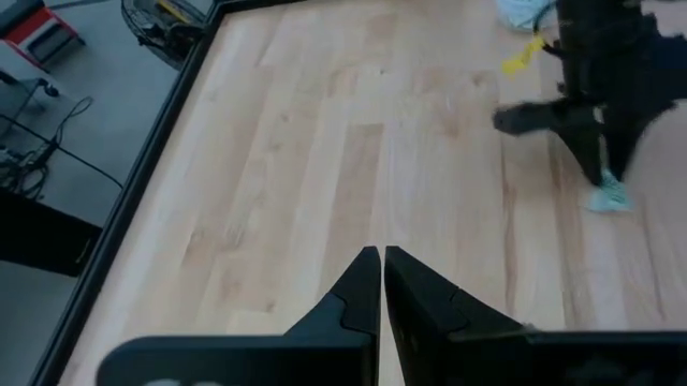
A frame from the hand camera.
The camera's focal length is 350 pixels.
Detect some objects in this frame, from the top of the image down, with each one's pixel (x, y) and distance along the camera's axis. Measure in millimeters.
- red and black stool: [28, 27], 2466 mm
- yellow object: [519, 62], 436 mm
- black equipment: [620, 74], 274 mm
- black equipment: [34, 234], 1437 mm

